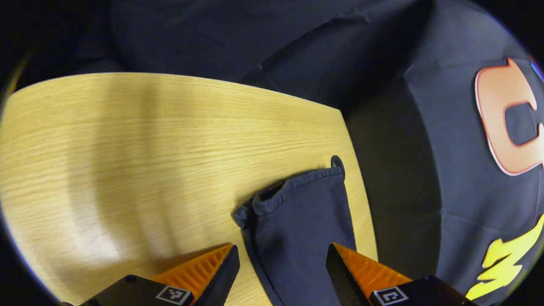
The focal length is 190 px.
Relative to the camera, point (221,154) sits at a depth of 153 millimeters.
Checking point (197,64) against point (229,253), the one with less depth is point (229,253).
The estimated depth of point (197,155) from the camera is 136 millimeters.
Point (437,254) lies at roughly 250 millimeters from the camera.
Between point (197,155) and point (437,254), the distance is 516 millimeters.
